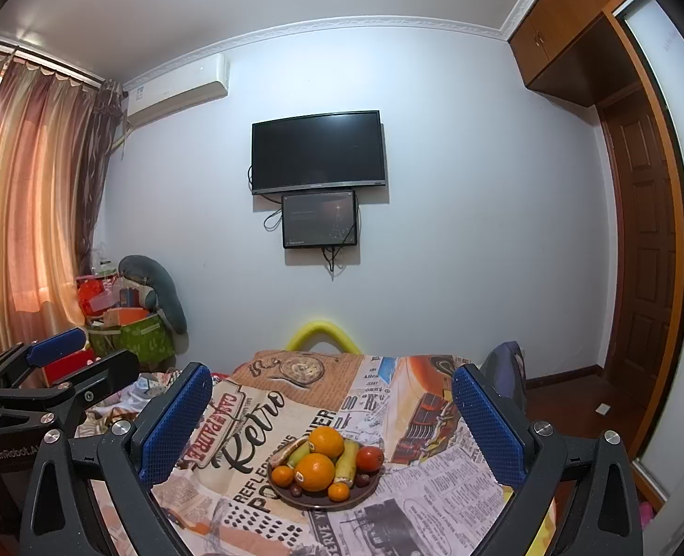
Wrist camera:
Operator: How far away does the surface at (183, 198) sit from the point where this was shot?
Robot: 1.58 m
Operator: Distance, the surface at (365, 90) to the surface at (111, 366)?
Robot: 1.78 m
Operator: Find the depth of the surface at (99, 206).
Robot: 1.58 m
Operator: distance camera the surface at (420, 433)
Robot: 0.52 m
Operator: Which is further off, the surface at (111, 366) or the surface at (129, 127)?
Robot: The surface at (129, 127)
Operator: Along the viewing direction, how far away is the surface at (433, 172)?
Robot: 1.46 m
Operator: Distance of the surface at (365, 90) from the lens?
Robot: 1.43 m
Operator: How far is the surface at (433, 172) to the surface at (183, 198)?
Robot: 1.52 m
